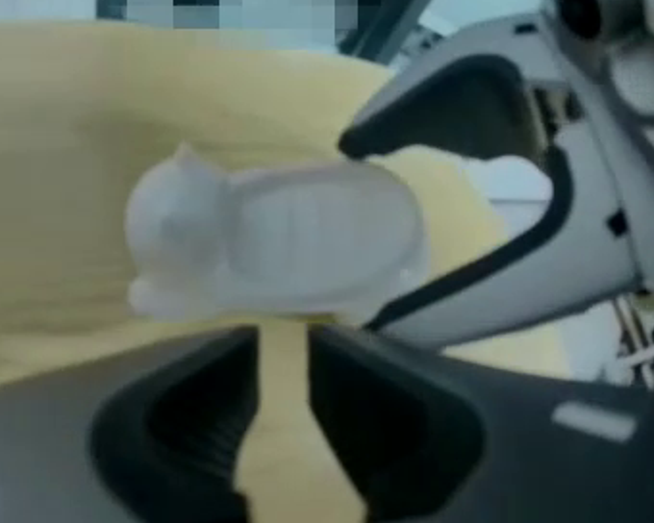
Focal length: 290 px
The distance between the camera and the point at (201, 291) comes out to 134 mm.
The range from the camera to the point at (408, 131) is 129 mm.
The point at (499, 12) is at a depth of 860 mm.
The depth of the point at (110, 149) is 156 mm.
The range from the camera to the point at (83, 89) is 156 mm.
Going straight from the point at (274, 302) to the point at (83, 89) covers 230 mm.
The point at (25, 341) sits 102 mm from the camera.
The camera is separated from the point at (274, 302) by 137 mm.
